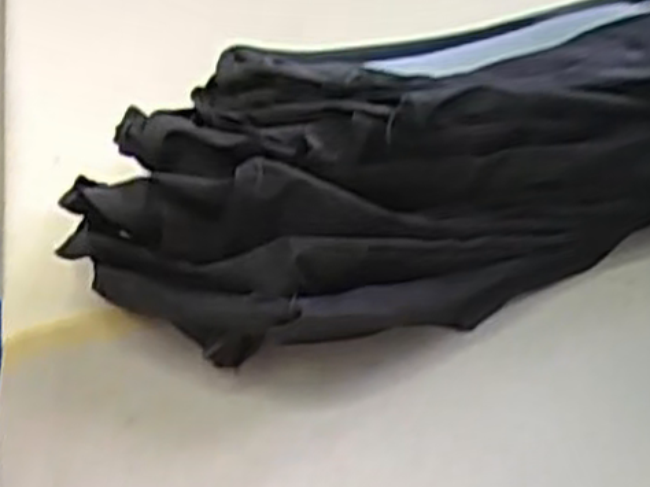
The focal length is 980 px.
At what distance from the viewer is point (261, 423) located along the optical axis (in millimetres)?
306

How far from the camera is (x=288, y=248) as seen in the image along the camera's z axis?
298 mm

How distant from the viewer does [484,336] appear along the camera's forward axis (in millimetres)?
325

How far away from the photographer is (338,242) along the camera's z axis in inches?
11.77

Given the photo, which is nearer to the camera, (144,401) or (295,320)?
(295,320)

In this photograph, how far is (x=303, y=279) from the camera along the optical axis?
29.7 cm

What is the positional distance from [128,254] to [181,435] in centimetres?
6.2

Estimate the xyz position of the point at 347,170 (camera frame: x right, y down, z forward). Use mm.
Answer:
(7, -23, 313)

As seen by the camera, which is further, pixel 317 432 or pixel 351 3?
pixel 351 3

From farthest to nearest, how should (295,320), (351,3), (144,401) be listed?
(351,3), (144,401), (295,320)

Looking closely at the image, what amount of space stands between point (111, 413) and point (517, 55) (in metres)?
0.228

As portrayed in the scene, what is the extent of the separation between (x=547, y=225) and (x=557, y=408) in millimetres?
67

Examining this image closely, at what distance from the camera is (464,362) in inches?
12.32

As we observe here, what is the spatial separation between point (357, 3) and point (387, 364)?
19.39 inches

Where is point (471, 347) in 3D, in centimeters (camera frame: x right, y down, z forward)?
(4.8, 3.4, 31.9)

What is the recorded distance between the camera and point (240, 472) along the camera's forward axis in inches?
11.34

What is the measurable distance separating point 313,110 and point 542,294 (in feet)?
0.330

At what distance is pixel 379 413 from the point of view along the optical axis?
0.987ft

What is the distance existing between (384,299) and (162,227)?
7.4 cm

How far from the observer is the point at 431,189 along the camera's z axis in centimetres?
32.0

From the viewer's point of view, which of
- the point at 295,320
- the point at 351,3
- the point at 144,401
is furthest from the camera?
the point at 351,3

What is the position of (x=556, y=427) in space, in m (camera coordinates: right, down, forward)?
(0.071, 0.056, 0.295)
